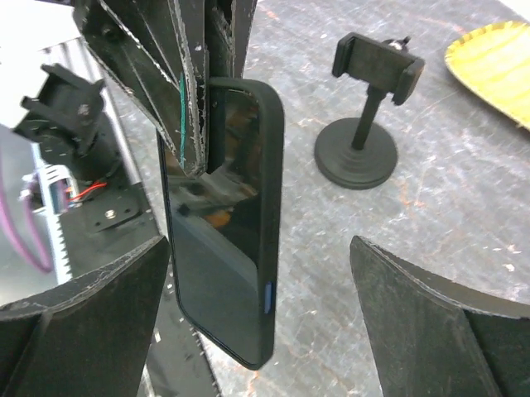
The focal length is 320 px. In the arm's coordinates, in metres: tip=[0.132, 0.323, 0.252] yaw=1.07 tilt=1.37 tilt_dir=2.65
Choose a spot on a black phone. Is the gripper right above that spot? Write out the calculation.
Black phone: at (224, 211)
Going straight down, the gripper lands at: (259, 244)
Gap right in the picture ≈ -0.015 m
Gap up in the picture ≈ 0.013 m
Picture right, in the arm's axes = (cos(yaw), sin(yaw)) = (cos(1.07), sin(1.07)) = (0.480, 0.877)
Picture up, in the arm's axes = (-sin(yaw), cos(yaw)) = (-0.877, 0.480)
Move = gap right × picture right + gap up × picture up = -0.015 × (0.480, 0.877) + 0.013 × (-0.877, 0.480) = (-0.019, -0.007) m
New position = tip + move = (0.132, 0.323) + (-0.019, -0.007) = (0.113, 0.316) m
Length of the move = √((-0.019)² + (-0.007)²) = 0.02025 m
Lined up (within 0.02 m)? 0.02025 ≥ 0.02, so no
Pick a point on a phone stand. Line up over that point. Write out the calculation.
Phone stand: at (356, 152)
Going straight down, the gripper lands at: (259, 244)
Gap right in the picture ≈ 0.114 m
Gap up in the picture ≈ 0.206 m
Picture right, in the arm's axes = (cos(yaw), sin(yaw)) = (cos(1.07), sin(1.07)) = (0.480, 0.877)
Picture up, in the arm's axes = (-sin(yaw), cos(yaw)) = (-0.877, 0.480)
Move = gap right × picture right + gap up × picture up = 0.114 × (0.480, 0.877) + 0.206 × (-0.877, 0.480) = (-0.126, 0.199) m
New position = tip + move = (0.132, 0.323) + (-0.126, 0.199) = (0.006, 0.522) m
Length of the move = √((-0.126)² + 0.199²) = 0.236 m
Already lined up (within 0.02 m)? 0.236 ≥ 0.02, so no
